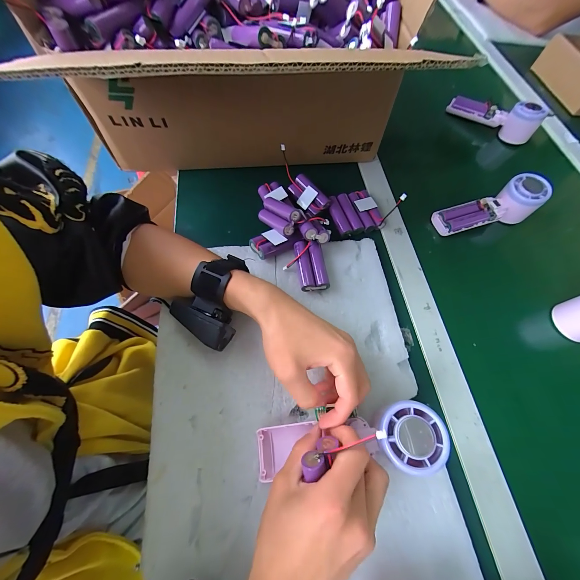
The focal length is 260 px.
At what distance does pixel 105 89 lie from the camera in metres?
0.29

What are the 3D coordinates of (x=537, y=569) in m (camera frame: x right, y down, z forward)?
(0.224, 0.254, 0.238)

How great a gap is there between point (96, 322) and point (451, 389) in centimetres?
50.9

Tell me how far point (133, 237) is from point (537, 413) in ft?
2.35

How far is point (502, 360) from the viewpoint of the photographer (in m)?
0.54

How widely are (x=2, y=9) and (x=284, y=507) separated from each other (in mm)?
2852

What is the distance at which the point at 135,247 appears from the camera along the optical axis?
283 millimetres

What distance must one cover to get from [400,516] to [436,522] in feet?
0.10

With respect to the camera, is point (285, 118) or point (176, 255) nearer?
point (176, 255)

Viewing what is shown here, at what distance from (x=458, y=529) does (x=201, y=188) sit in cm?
51.5

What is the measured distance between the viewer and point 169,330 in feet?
0.98

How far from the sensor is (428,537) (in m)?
0.23

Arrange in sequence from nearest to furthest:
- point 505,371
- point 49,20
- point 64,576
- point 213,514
point 213,514 < point 49,20 < point 64,576 < point 505,371

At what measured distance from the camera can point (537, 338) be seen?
0.39 metres

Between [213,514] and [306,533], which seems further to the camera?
[213,514]

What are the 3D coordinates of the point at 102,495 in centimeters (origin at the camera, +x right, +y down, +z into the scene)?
(-23.4, 25.6, 32.9)

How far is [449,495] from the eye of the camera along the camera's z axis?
0.25m

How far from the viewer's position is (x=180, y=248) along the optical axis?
289mm

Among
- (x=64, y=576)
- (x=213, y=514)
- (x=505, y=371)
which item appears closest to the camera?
(x=213, y=514)

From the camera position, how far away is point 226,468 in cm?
24.8

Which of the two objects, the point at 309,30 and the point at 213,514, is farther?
the point at 309,30

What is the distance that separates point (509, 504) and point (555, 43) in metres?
0.96

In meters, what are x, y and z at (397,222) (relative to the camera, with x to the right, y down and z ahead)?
(0.163, -0.103, 0.399)
